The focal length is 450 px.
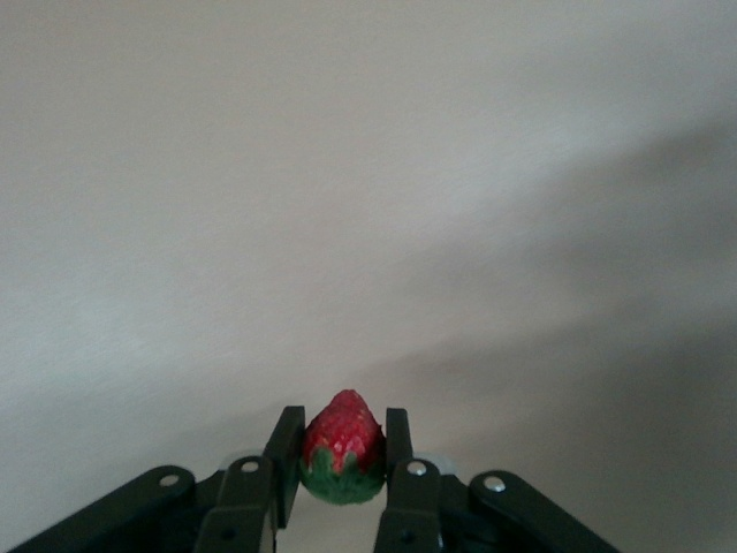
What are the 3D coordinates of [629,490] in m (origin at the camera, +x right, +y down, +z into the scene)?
(0.146, 0.119, 0.251)

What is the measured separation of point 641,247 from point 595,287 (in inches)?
1.44

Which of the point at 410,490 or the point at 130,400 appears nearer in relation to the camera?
the point at 410,490

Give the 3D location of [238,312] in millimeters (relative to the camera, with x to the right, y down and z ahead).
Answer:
(-73, 17, 244)

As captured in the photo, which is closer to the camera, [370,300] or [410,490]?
[410,490]

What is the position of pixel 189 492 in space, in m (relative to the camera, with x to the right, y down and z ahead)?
(-0.045, 0.052, 0.109)

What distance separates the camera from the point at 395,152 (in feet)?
0.82

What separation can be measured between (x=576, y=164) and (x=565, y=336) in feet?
0.33

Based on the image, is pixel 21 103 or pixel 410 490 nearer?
pixel 410 490

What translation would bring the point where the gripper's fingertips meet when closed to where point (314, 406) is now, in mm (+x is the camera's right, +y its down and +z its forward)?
(-21, 6, 81)

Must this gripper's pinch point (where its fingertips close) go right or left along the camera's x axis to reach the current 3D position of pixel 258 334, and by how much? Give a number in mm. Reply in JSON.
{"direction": "left", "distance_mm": 52}

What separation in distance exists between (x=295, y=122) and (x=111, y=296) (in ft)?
0.46

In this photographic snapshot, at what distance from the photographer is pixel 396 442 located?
0.441 feet

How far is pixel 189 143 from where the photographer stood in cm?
24.5

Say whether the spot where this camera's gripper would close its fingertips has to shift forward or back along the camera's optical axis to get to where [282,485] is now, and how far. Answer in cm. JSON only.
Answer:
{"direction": "back", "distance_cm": 3.9}

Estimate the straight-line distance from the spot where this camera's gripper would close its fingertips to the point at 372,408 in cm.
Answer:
8.4

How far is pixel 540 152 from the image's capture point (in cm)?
25.6

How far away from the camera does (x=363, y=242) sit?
24.9 cm

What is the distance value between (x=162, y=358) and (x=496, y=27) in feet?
0.87

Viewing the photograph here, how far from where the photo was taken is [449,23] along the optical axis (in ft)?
0.84

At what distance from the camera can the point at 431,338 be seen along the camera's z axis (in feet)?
0.82

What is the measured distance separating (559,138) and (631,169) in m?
0.05

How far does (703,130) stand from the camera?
262 millimetres

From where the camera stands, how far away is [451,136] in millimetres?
253

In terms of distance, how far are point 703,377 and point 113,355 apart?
33.3 centimetres
